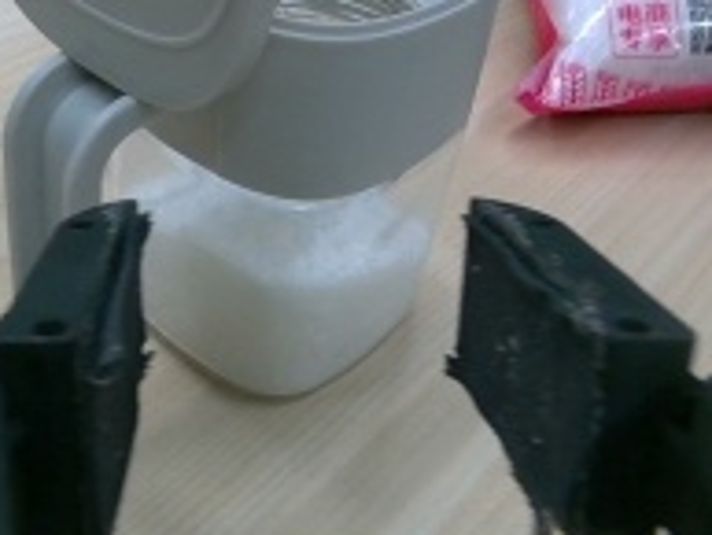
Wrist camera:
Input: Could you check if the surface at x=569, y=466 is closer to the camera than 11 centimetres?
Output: Yep.
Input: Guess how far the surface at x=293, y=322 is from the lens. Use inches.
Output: The camera is 7.3 inches from the surface at x=293, y=322.
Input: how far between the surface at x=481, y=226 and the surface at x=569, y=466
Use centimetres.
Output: Best guess: 3.2 centimetres.
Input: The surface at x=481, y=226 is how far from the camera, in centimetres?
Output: The surface at x=481, y=226 sits about 10.2 centimetres away.
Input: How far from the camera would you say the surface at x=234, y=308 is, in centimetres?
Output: It's 18.4 centimetres away.
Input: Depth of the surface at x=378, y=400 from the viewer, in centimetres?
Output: About 21.0 centimetres.
